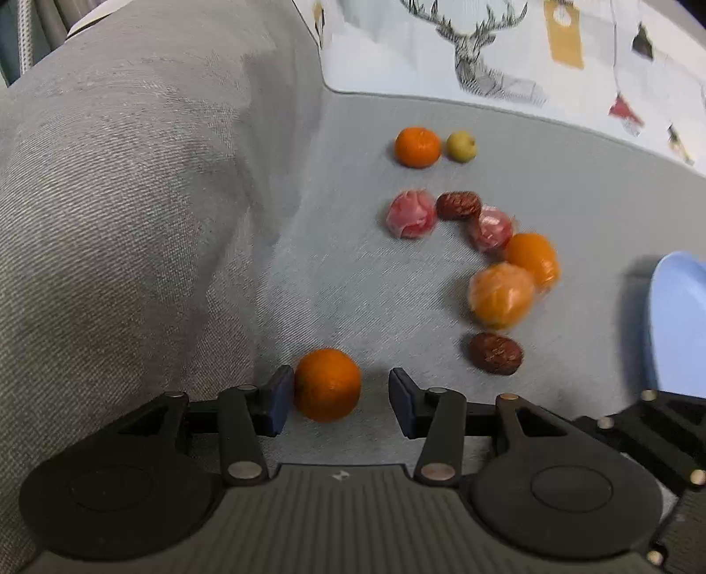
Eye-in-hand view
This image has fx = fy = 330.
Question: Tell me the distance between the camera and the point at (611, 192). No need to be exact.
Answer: That's 240 millimeters.

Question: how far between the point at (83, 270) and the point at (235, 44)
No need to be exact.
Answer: I get 149 millimeters.

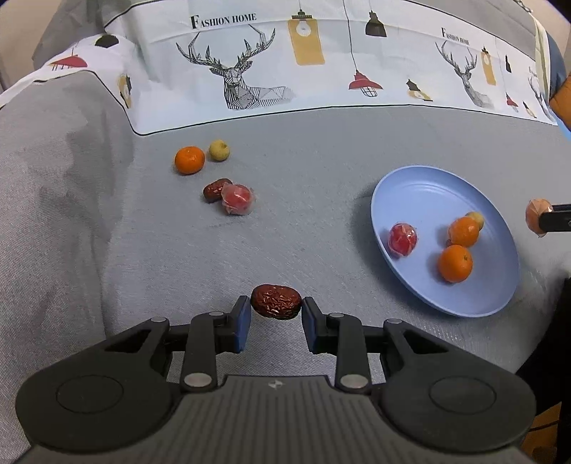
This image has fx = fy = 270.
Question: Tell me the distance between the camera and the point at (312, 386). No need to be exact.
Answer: That's 60 millimeters.

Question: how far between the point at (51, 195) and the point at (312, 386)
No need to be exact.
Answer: I get 219 millimeters.

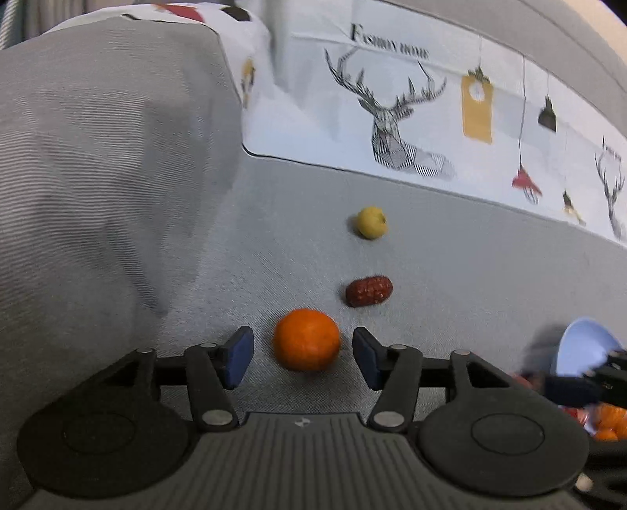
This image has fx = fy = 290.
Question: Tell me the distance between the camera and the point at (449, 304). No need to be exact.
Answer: That's 212 millimeters.

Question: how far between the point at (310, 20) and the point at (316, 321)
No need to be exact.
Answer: I get 401 millimeters.

